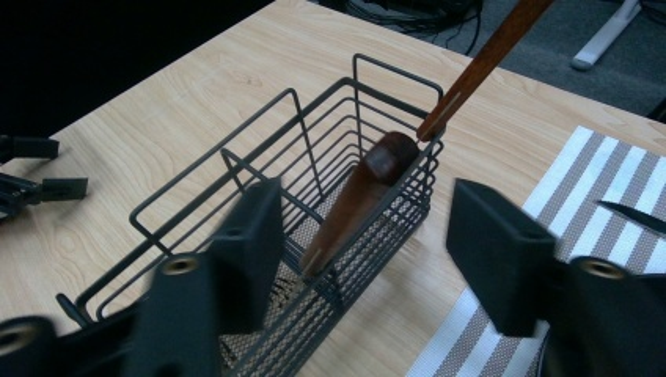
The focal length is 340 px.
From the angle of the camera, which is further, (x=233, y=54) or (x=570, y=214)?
(x=233, y=54)

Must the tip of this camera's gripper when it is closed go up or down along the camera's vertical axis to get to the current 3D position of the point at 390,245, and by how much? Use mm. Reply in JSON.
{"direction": "down", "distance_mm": 39}

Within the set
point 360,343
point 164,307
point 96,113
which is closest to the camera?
point 164,307

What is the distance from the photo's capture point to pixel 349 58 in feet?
1.529

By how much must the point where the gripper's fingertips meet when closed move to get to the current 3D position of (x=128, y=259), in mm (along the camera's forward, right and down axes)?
(57, -111, 29)

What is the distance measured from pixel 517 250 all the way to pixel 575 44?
5.726 feet

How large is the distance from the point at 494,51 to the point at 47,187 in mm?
403

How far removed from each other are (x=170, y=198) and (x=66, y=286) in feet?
0.387

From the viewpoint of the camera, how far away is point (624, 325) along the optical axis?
50 mm

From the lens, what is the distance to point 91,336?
0.203 ft

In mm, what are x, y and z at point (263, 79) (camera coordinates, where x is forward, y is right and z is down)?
(463, -94, -148)

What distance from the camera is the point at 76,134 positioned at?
0.441m

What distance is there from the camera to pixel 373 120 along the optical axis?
391mm

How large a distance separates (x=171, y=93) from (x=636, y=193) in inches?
21.04

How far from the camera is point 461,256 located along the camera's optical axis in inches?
3.69

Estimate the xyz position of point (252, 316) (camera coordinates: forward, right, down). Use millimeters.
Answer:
(77, -18, 29)

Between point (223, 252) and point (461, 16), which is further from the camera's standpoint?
point (461, 16)

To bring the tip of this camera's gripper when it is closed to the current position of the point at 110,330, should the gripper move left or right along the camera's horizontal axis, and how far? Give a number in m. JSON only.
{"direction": "left", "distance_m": 0.051}

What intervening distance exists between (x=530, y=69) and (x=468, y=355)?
1416 mm

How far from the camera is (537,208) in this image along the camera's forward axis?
301mm

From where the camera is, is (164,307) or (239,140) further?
(239,140)

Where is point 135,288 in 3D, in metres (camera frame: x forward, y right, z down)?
(0.301, -0.175, 0.089)

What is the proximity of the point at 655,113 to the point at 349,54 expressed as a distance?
4.003 feet

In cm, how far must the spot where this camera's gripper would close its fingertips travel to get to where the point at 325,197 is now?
21.7

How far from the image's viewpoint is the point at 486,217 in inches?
3.18

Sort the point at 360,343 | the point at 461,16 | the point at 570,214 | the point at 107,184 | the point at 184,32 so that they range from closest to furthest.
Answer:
the point at 360,343
the point at 570,214
the point at 107,184
the point at 184,32
the point at 461,16

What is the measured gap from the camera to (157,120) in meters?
0.438
